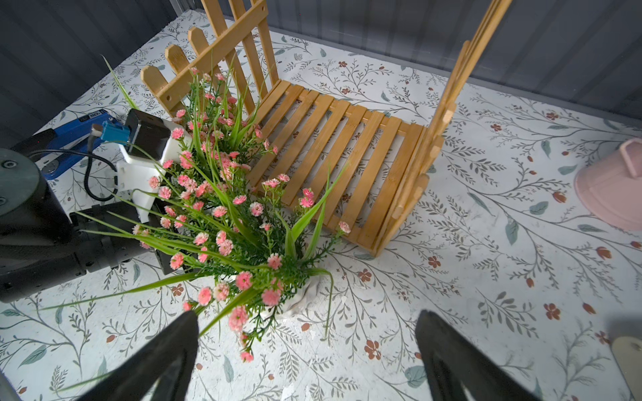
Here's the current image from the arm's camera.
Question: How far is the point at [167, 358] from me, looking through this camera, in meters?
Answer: 0.073 meters

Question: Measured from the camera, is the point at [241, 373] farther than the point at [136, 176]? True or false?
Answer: True

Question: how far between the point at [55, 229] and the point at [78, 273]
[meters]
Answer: 0.051 meters

